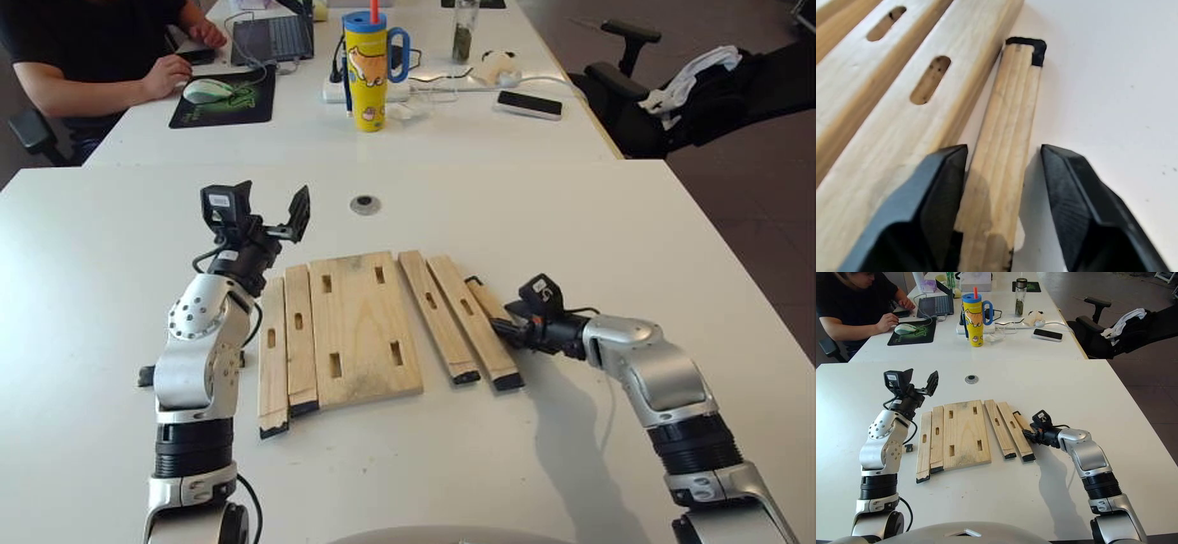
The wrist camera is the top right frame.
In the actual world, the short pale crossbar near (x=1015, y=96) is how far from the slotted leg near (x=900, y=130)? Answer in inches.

2.6 inches

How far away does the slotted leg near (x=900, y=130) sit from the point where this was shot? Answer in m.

0.086 metres

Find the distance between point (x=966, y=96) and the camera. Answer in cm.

9.7 centimetres

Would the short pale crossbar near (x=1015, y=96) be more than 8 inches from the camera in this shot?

no

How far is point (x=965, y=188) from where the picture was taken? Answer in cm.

8.3 centimetres

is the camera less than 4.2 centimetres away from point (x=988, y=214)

no

